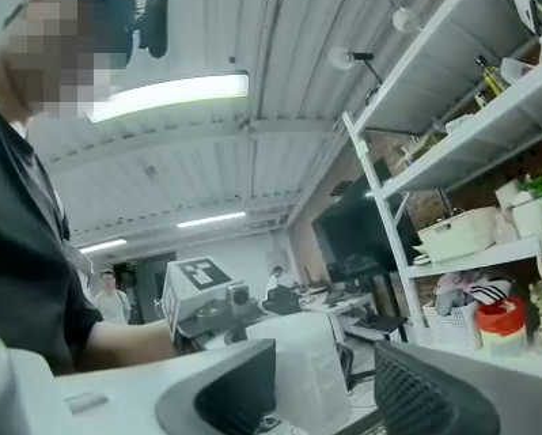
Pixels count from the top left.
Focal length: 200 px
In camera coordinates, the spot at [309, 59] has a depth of 1.56 metres.
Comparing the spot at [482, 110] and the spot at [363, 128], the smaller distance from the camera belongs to the spot at [482, 110].
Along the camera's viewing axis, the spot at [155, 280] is 4.44 metres out.
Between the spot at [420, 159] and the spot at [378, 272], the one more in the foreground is the spot at [420, 159].
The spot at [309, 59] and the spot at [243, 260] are 4.10 metres apart.
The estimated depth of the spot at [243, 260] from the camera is 4.78 metres.
